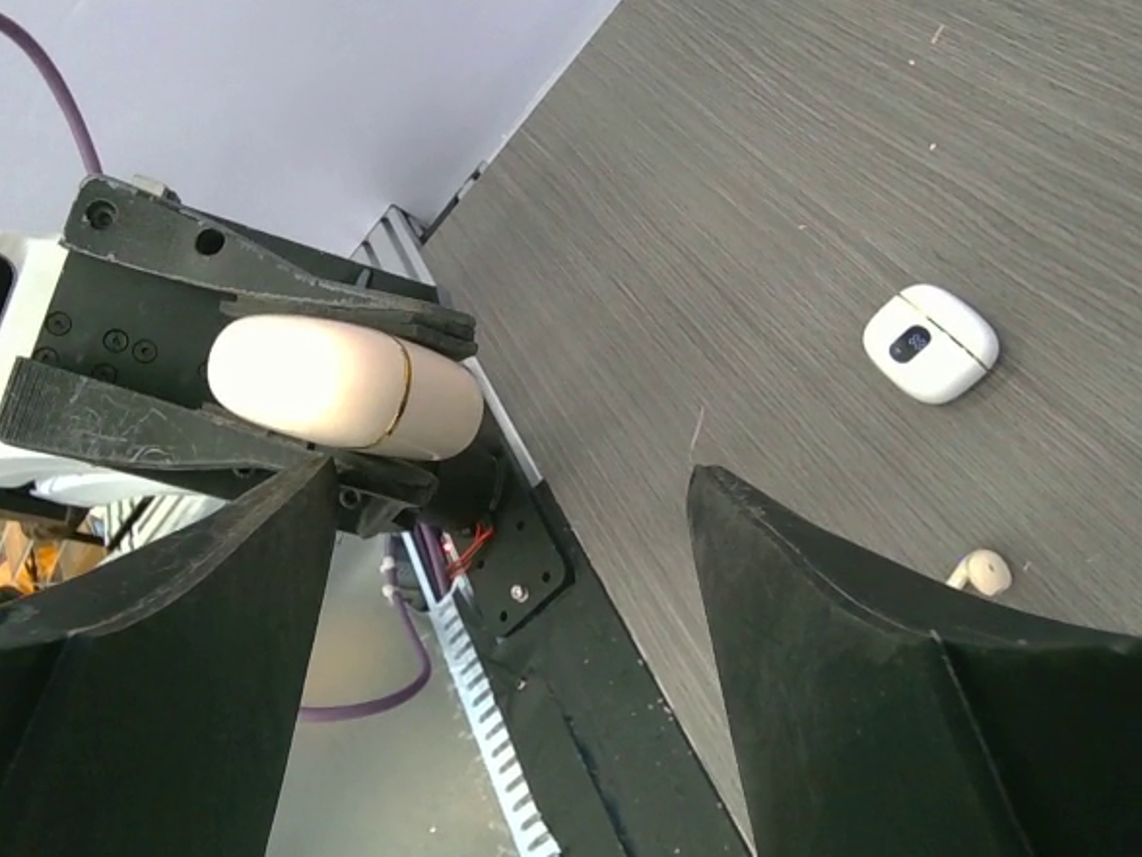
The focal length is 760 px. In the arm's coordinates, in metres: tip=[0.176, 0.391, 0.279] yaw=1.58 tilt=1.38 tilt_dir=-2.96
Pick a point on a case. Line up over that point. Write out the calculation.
Case: pixel (342, 387)
Where the gripper would land: (910, 628)
Error right in the picture ~ -0.008 m
Error up in the picture ~ 0.010 m
Picture right, in the arm's axes = (cos(yaw), sin(yaw)) = (cos(1.58), sin(1.58)) = (-0.009, 1.000)
Picture up, in the arm's axes = (-sin(yaw), cos(yaw)) = (-1.000, -0.009)
Move = error right * picture right + error up * picture up = -0.008 * (-0.009, 1.000) + 0.010 * (-1.000, -0.009) = (-0.010, -0.008) m
Goal = tip + move = (0.176, 0.391) + (-0.010, -0.008) = (0.166, 0.383) m
Length of the move = sqrt((-0.010)**2 + (-0.008)**2) = 0.013 m
Lined up to begin with (within 0.02 m)? 0.013 < 0.02, so yes
